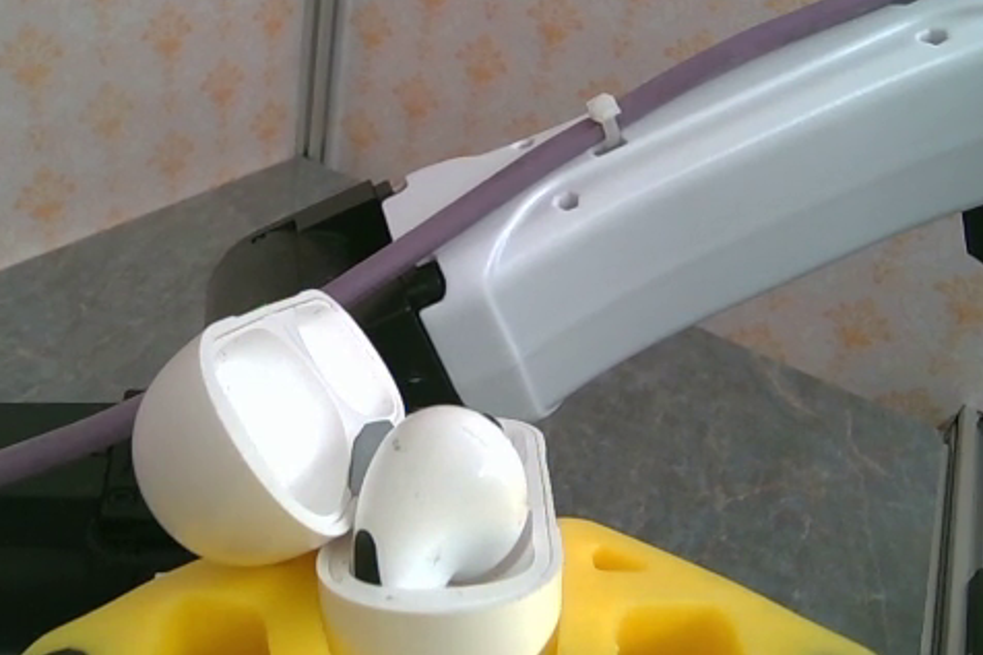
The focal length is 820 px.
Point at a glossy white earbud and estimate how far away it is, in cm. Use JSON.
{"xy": [442, 494], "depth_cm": 6.8}
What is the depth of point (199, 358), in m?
0.069
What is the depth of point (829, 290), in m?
0.735
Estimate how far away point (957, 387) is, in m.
0.706
